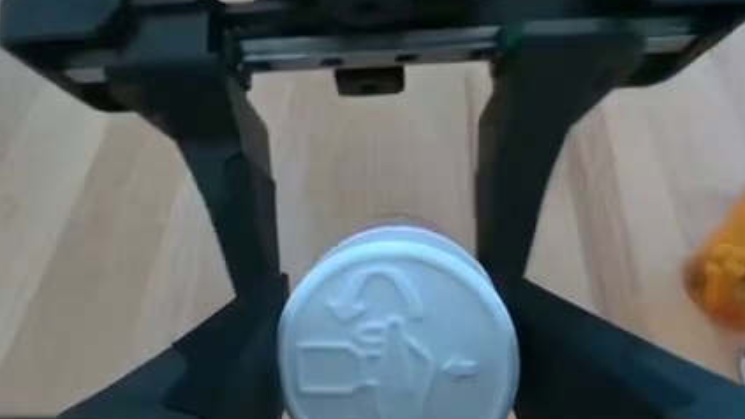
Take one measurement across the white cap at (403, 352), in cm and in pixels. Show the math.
Actual size ~ 3.6 cm
Edge pixels: (279, 352), (516, 352)
Apparent size = 516 - 279 = 237 px
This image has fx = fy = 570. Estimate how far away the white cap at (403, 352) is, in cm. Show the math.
Depth = focal length * actual size / apparent size = 570 * 3.6 / 237 = 8.7 cm
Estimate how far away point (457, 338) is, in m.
0.086
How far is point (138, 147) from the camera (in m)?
0.289
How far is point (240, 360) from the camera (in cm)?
7.2
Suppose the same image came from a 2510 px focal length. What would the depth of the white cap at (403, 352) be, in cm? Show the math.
Depth = focal length * actual size / apparent size = 2510 * 3.6 / 237 = 38.1 cm
